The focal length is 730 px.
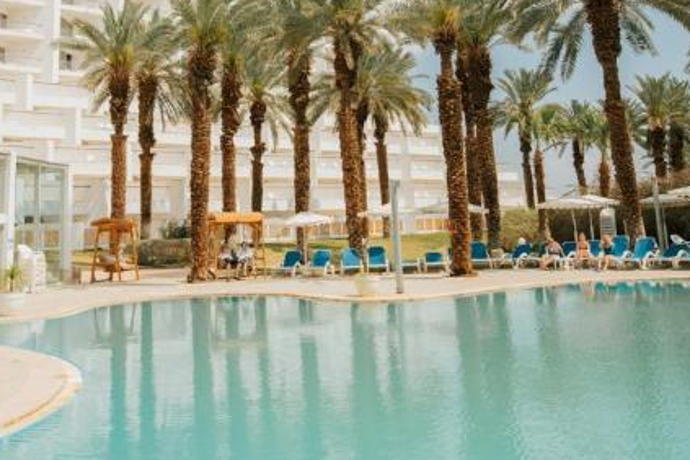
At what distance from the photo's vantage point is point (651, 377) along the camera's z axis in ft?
33.2

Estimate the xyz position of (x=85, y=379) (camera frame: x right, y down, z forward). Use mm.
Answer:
(-3681, 2053, 10513)

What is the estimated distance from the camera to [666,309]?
1656cm

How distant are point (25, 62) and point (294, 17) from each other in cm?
2712

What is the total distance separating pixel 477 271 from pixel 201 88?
1189 centimetres

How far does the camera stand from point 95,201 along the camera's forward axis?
1818 inches

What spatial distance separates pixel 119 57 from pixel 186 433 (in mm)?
23104

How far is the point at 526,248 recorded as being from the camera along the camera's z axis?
2805 centimetres

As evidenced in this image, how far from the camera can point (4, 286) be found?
69.8 ft

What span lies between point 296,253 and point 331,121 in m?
31.0

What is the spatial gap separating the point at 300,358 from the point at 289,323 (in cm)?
405

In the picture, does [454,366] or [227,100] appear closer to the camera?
[454,366]

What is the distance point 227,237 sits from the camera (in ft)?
107

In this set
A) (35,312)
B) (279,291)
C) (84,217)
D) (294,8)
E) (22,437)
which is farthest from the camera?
(84,217)

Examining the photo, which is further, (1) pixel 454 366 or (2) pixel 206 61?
(2) pixel 206 61

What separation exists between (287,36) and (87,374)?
18113mm

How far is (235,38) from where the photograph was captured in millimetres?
25926

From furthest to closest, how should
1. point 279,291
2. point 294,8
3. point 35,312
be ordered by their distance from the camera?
point 294,8 > point 279,291 > point 35,312

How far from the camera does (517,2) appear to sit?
25580 millimetres

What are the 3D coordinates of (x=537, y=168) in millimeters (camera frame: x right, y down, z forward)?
(12110, -4076, 47109)

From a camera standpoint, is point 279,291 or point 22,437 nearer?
point 22,437

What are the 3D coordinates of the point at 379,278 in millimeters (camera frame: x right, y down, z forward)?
(1036, 1437, 24209)

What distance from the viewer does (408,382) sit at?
1023 cm
